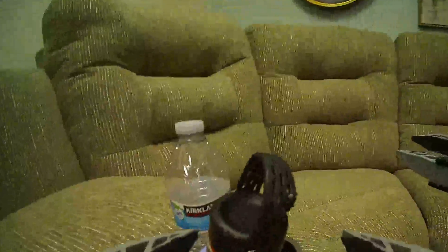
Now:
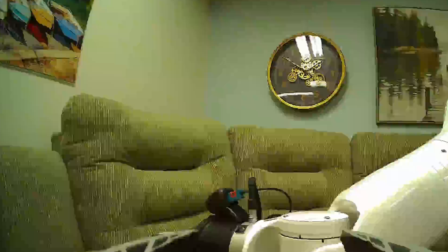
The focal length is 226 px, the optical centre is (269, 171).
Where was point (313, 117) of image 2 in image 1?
[342, 17]
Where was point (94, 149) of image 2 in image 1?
[82, 51]
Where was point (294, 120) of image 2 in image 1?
[319, 20]
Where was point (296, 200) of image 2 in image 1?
[333, 111]
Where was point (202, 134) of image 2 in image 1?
[216, 30]
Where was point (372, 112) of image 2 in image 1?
[414, 12]
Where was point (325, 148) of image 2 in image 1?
[367, 49]
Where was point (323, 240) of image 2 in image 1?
out of view
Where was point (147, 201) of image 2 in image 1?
[156, 113]
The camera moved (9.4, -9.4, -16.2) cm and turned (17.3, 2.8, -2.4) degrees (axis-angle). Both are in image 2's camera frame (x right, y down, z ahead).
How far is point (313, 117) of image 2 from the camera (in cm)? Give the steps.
Match in image 1: (342, 17)
Lens distortion: too large to triangulate
Estimated depth ≈ 173.8 cm
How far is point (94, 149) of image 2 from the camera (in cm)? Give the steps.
Match in image 1: (82, 51)
Lens distortion: too large to triangulate
Estimated depth ≈ 67.8 cm
